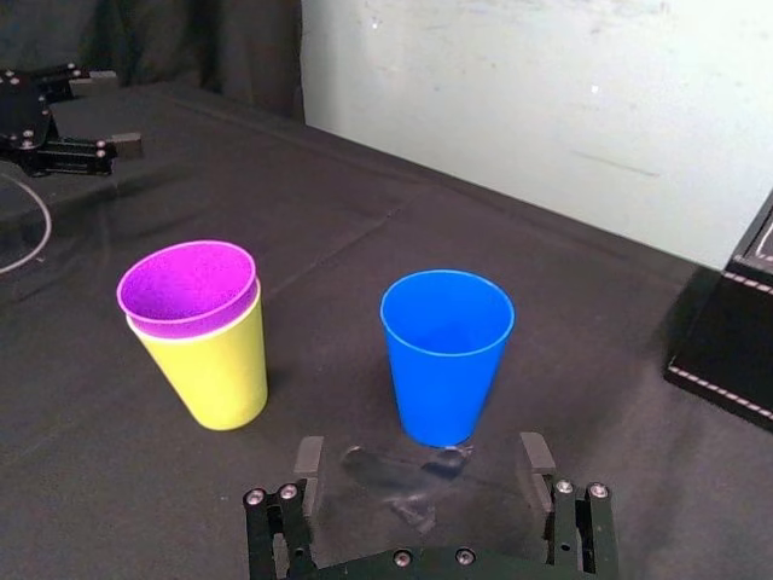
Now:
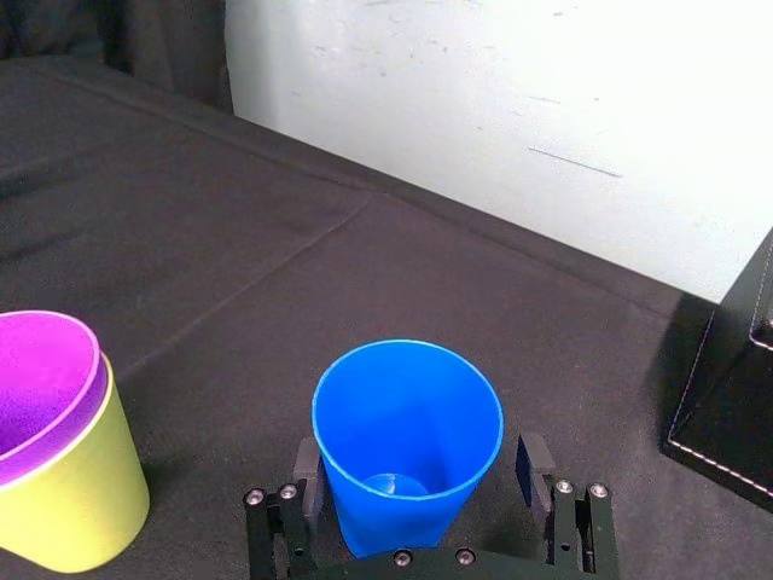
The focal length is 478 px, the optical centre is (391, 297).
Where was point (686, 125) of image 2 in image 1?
[717, 126]
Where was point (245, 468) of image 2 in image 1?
[335, 375]
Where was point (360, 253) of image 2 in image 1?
[419, 232]
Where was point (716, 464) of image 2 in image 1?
[707, 384]
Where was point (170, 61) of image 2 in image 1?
[252, 83]
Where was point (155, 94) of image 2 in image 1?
[244, 110]
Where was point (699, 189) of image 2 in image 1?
[731, 184]
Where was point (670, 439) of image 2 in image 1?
[670, 366]
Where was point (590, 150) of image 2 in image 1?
[627, 152]
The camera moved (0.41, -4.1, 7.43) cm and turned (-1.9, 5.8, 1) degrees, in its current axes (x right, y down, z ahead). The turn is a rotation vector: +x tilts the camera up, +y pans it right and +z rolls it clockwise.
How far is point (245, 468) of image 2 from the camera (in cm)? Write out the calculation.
Same point in image 1: (335, 375)
Lens distortion: small
Without the rotation = (335, 375) rotated by (1.9, -5.8, -1) degrees = (287, 361)
Disparity in y = 361 - 468 = -107 px
Pixels from centre = 361 - 297 = 64 px
Depth = (focal length * move down - pixels from centre * move ahead) / disparity = (478 * (-4.1) - 64 * 7.43) / (-107) = (-1959.8 - 475.52) / (-107) = -2435.32 / (-107) = 22.8 cm
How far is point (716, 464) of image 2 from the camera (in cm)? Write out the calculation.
Same point in image 1: (707, 384)
Lens distortion: small
Without the rotation = (707, 384) rotated by (1.9, -5.8, -1) degrees = (641, 358)
Disparity in y = 358 - 464 = -106 px
Pixels from centre = 358 - 297 = 61 px
Depth = (focal length * move down - pixels from centre * move ahead) / disparity = (478 * (-4.1) - 61 * 7.43) / (-106) = (-1959.8 - 453.23) / (-106) = -2413.03 / (-106) = 22.8 cm
